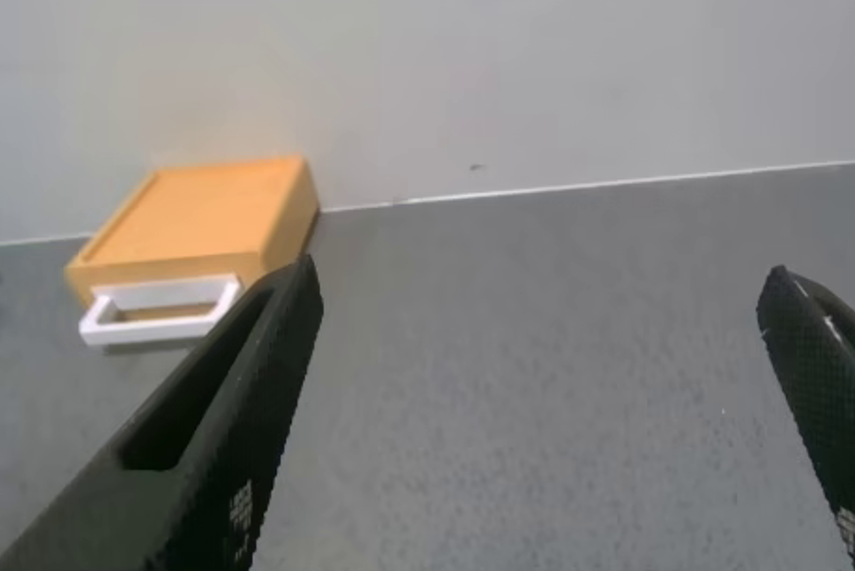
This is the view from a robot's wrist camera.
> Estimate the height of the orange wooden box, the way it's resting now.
~8.0 centimetres.
